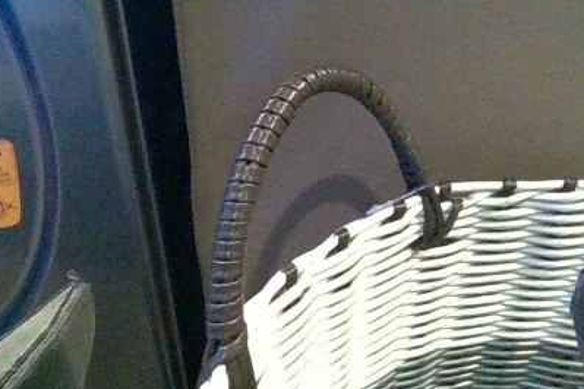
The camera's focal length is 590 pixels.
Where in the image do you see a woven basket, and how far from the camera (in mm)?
(461,372), 365mm
